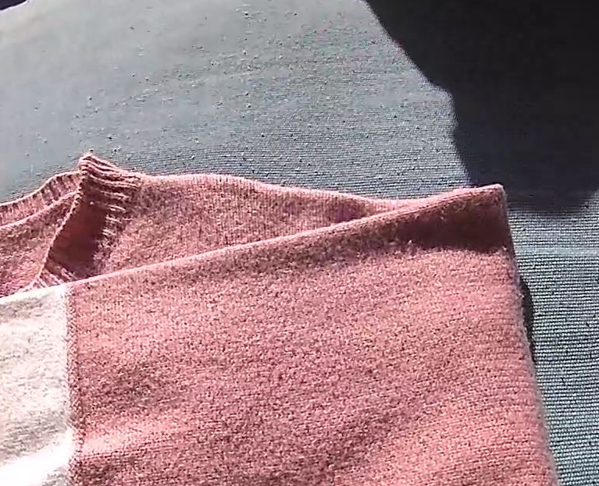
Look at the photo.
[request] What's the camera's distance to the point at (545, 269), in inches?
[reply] about 8.8in
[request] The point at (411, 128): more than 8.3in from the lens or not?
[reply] yep
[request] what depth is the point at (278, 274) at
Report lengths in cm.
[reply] about 21.8cm
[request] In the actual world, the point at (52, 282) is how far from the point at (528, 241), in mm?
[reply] about 198mm
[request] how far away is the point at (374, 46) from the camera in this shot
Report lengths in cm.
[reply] about 31.0cm
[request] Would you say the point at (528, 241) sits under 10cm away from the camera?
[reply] nope
